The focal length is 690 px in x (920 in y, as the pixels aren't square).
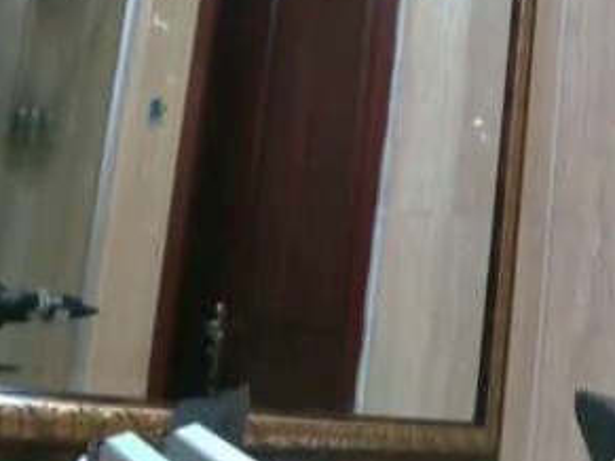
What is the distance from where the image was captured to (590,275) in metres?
0.867

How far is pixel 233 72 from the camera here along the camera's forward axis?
175.7cm

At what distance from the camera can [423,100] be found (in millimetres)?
1118

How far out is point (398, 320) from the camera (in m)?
1.084

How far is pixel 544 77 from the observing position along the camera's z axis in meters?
0.964

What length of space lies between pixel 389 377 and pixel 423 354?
7.4 centimetres

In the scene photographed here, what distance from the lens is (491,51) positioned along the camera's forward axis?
100.3cm

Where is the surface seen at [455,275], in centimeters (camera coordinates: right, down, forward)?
(22.5, 5.0, 101.1)

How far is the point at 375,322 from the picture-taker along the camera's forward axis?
1.122 m

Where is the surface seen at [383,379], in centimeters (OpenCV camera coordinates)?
(12.5, 17.5, 109.0)

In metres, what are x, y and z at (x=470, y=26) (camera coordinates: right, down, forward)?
(0.264, -0.246, 1.065)

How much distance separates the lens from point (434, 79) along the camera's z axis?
1108mm

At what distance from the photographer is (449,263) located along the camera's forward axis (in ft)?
3.367

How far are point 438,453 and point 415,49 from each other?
59.0cm
